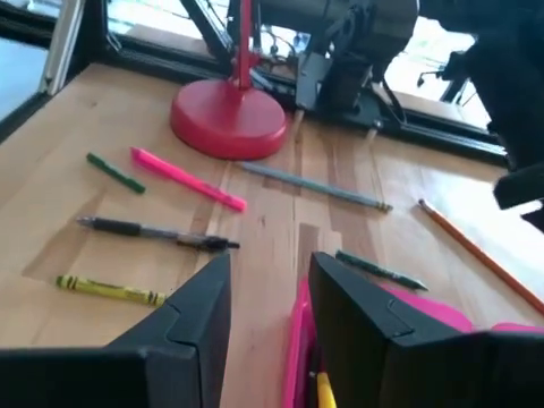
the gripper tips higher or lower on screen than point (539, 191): Lower
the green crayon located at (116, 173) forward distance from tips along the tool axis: 10 in
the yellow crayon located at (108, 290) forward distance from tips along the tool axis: 5 in
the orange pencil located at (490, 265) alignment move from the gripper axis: Right by 10 in / down by 5 in
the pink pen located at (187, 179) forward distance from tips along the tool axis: 10 in
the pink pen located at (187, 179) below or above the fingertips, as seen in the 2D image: Above
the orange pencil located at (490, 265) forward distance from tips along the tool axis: 9 in
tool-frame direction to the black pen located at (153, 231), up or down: Down
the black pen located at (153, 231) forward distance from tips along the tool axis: 8 in
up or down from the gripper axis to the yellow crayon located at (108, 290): Down
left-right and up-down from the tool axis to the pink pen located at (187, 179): Left by 2 in / down by 2 in
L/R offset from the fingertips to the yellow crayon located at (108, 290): Left by 4 in
